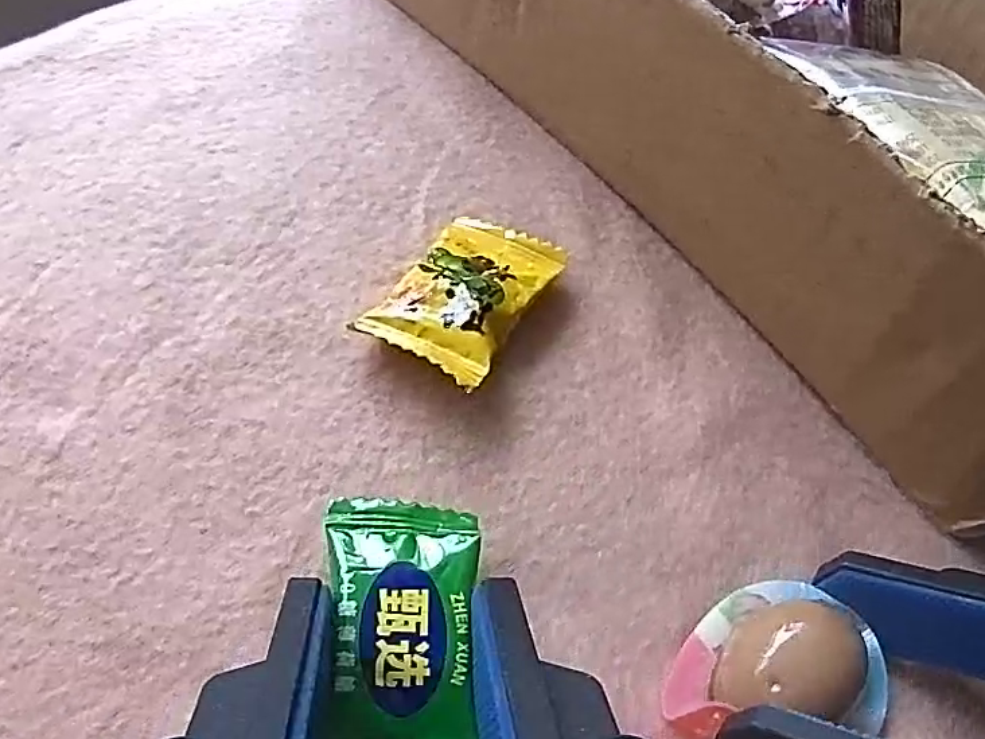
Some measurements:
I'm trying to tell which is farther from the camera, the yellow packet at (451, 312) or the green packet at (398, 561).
The yellow packet.

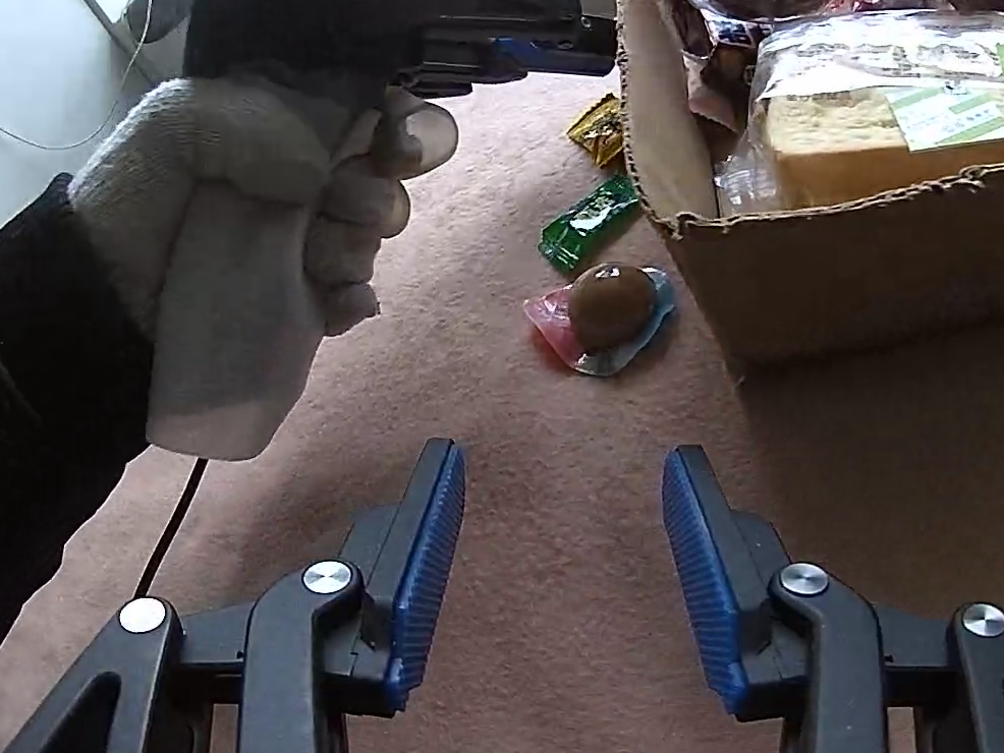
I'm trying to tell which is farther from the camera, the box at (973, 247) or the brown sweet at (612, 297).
The brown sweet.

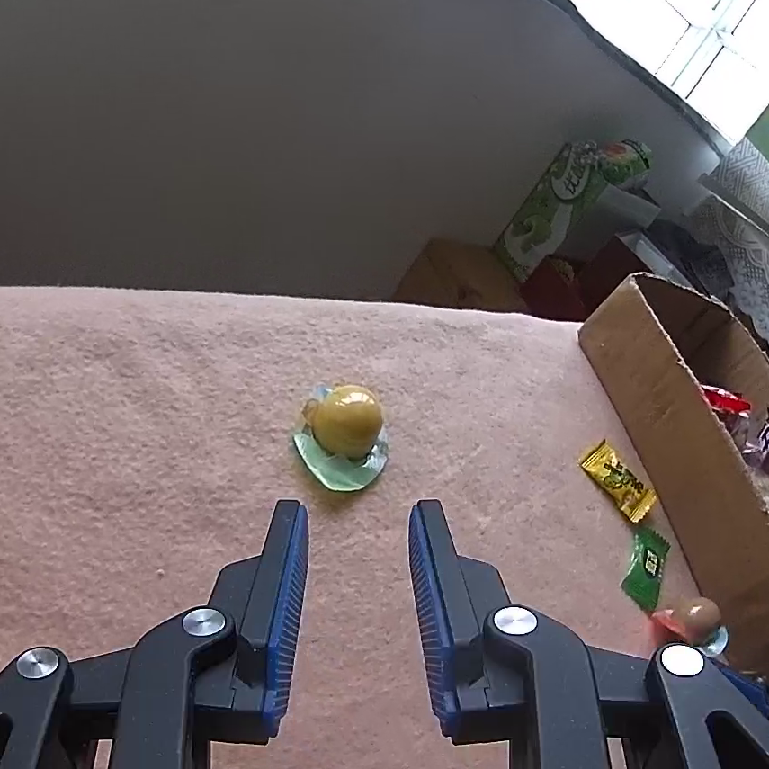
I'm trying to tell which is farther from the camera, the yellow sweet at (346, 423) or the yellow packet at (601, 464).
The yellow packet.

